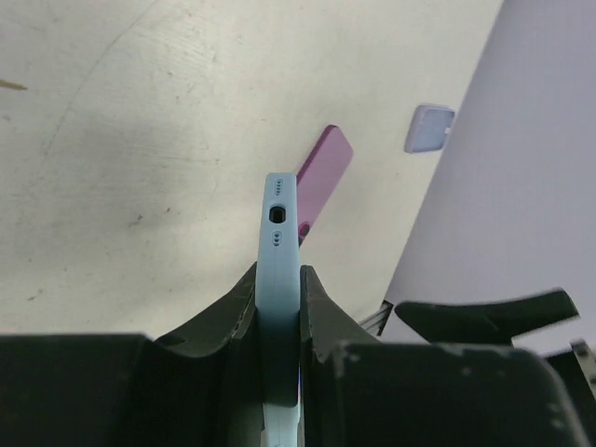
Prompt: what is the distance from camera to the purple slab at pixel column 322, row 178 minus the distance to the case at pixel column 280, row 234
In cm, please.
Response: Just about 31 centimetres.

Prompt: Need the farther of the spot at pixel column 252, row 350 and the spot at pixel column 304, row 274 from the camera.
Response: The spot at pixel column 304, row 274, I'd say.

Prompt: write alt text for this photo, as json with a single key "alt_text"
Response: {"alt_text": "view from a dark gripper holding a slim light blue object above a pale, scuffed tabletop, with a purple slab and a small pale blue item nearby"}

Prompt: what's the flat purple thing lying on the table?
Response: it's a thin purple slab with rounded corners, maybe a phone or a case, but i can't tell for sure.

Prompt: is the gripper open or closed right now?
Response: looks closed on something

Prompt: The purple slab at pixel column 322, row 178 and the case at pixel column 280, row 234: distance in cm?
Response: Close to 31 centimetres.

